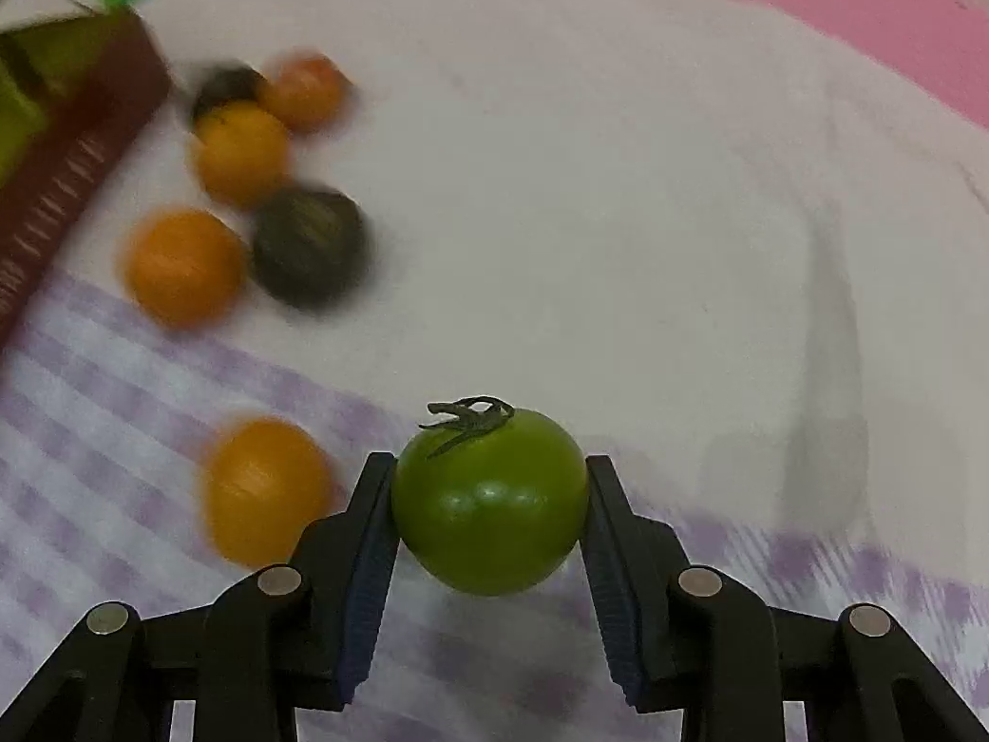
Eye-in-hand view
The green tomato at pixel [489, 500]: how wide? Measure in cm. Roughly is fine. around 3 cm
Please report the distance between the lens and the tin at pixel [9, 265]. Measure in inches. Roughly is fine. around 7 in
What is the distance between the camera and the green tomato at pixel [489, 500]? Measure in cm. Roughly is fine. around 9 cm
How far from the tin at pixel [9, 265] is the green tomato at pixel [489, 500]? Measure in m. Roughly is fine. around 0.21 m
